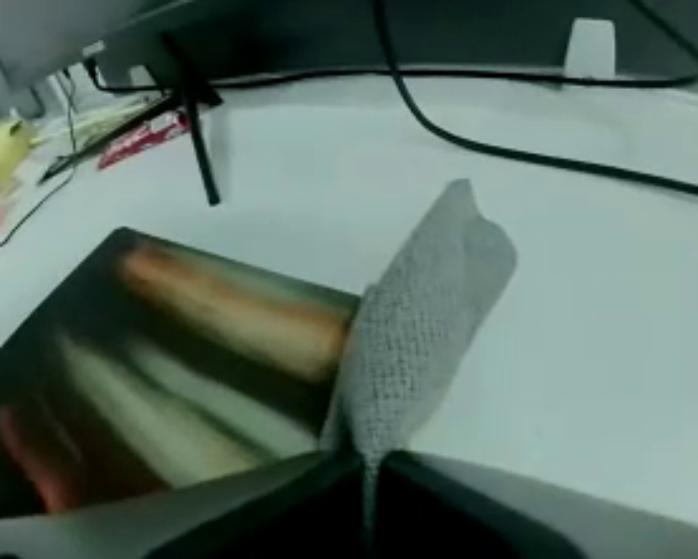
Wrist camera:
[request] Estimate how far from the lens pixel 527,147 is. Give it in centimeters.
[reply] 22.4 cm.
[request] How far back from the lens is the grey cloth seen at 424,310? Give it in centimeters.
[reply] 12.4 cm.
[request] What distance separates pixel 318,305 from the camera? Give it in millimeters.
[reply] 174 mm.
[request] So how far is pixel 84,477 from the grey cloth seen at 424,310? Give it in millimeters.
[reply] 160 mm.
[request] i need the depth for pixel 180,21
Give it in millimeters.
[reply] 220 mm.
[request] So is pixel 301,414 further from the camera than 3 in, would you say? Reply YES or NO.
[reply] YES.
